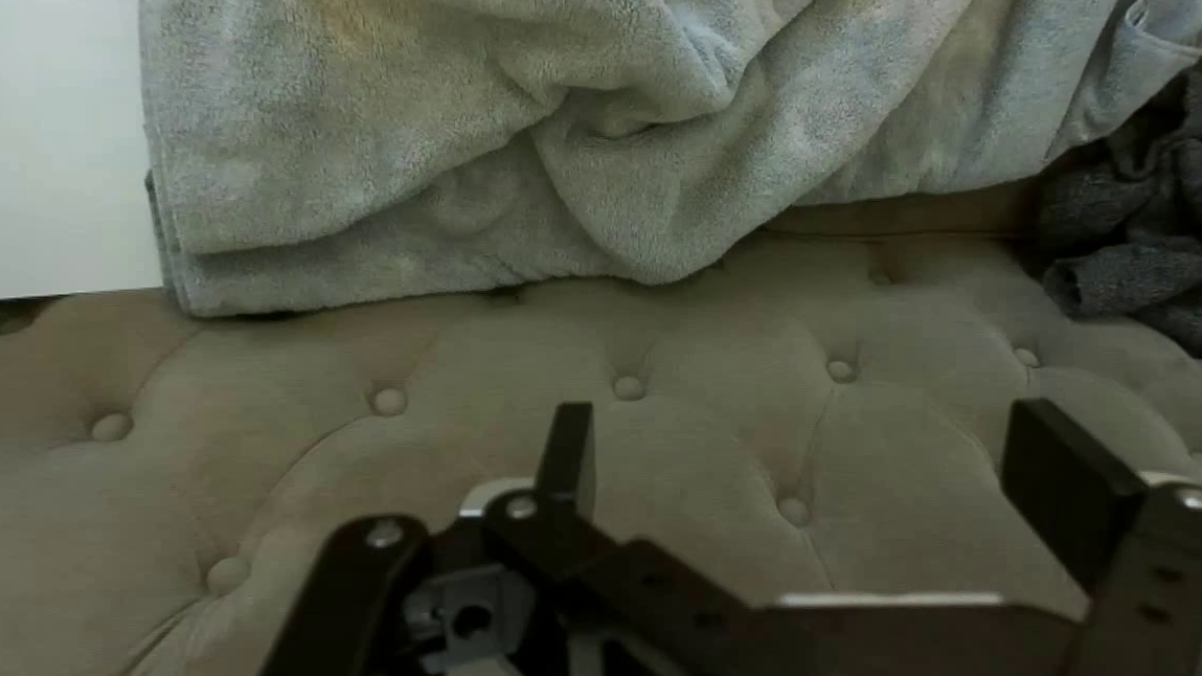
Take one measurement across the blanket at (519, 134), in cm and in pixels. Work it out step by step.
True size ≈ 65.1 cm
Edges: (148, 134), (1104, 134)
Apparent size = 1104 − 148 = 956 px
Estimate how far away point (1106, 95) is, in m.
0.58
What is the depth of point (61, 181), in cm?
45.7
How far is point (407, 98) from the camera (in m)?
0.44
